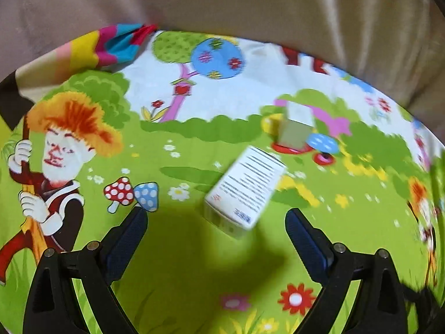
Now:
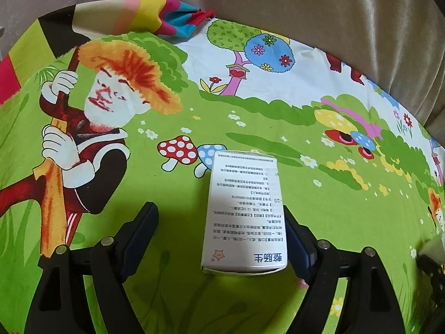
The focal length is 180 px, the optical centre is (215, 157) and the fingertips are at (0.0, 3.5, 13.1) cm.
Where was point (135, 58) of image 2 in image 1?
[76, 107]
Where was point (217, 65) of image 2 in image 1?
[162, 85]
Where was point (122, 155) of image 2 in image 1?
[79, 203]
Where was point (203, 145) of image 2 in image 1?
[138, 185]
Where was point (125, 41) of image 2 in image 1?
[65, 92]
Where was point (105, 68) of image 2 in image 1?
[51, 127]
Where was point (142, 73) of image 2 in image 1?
[85, 119]
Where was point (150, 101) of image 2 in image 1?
[95, 146]
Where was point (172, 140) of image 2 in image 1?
[114, 183]
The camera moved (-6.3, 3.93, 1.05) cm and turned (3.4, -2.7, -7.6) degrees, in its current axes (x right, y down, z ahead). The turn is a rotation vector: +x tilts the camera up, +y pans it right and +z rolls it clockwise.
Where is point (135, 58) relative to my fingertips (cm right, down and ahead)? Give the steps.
Same point in image 1: (76, 107)
Lens distortion: noticeable, but triangulation still works here
Without the rotation = (76, 107) rotated by (-3.4, 2.7, 7.6) degrees = (98, 103)
Shift in y = 103 − 58 = 45 px
Pixels from centre = 103 − 157 = -54 px
Depth = (focal length × move down − pixels from centre × move ahead) ÷ shift = (180 × 3.93 − (-54) × 1.05) ÷ 45 = (707.4 − (-56.7)) ÷ 45 = 764.1 ÷ 45 = 17.0 cm
Right of the camera ≈ -9.2 cm
Down from the camera ≈ -11.4 cm
From the fingertips = (right, down, depth) − fingertips = (-9.2, -11.4, 17.0) − (0.0, 3.5, 13.1) = (-9.2, -14.9, 3.9) cm
Is that point where the fingertips would close? no
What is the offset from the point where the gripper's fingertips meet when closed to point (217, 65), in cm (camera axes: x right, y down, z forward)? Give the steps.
Same point in image 1: (162, 85)
Lens distortion: too large to triangulate
Depth ≈ 27.1 cm
Right of the camera ≈ 0.4 cm
Down from the camera ≈ -15.2 cm
From the fingertips = (right, down, depth) − fingertips = (0.4, -15.2, 27.1) − (0.0, 3.5, 13.1) = (0.4, -18.7, 14.0) cm
Is that point where the fingertips would close? no
